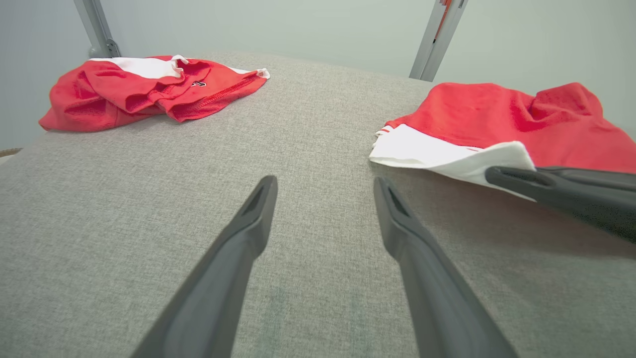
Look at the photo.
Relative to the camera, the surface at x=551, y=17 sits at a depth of 58.1 cm.
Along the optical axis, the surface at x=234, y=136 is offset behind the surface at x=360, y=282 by 8.1 cm.
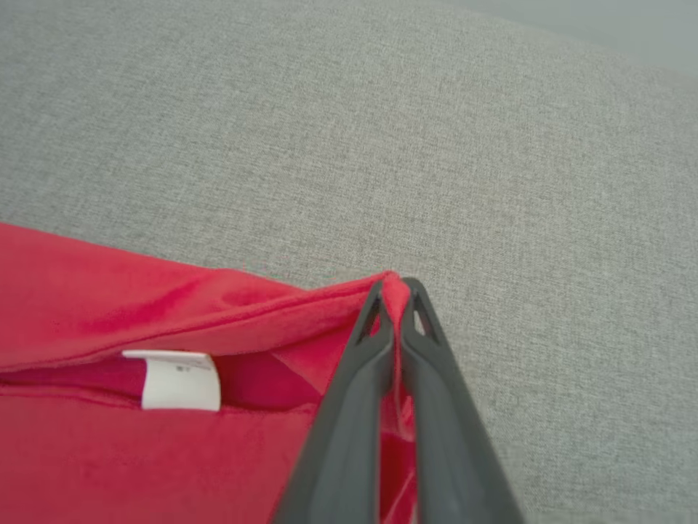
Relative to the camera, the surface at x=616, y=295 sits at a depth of 17.1 cm.
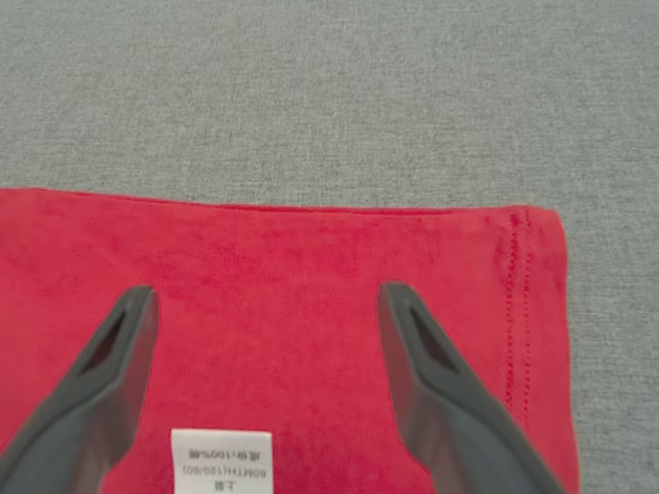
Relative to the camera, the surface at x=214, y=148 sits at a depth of 22.9 cm.
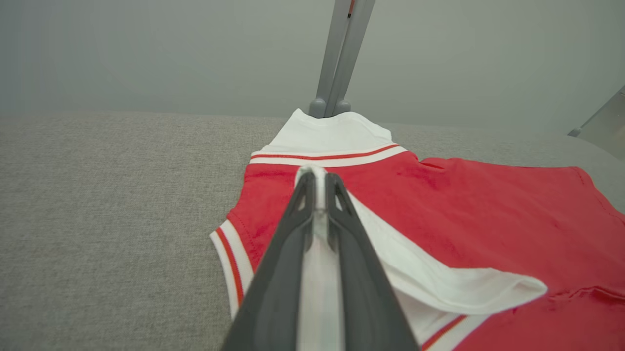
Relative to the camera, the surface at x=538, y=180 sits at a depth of 27.4 cm.
